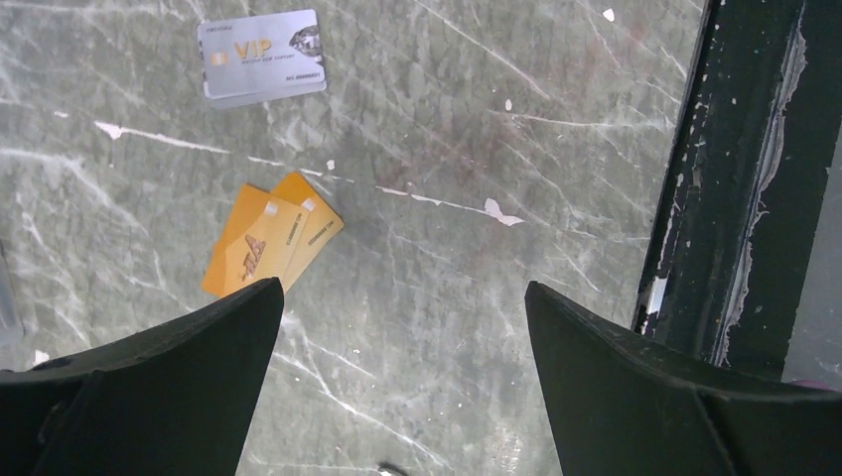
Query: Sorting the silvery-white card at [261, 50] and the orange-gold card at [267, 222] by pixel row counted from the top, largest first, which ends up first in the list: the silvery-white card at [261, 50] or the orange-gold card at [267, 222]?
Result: the orange-gold card
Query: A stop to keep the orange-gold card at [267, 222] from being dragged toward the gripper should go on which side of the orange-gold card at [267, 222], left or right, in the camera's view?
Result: right
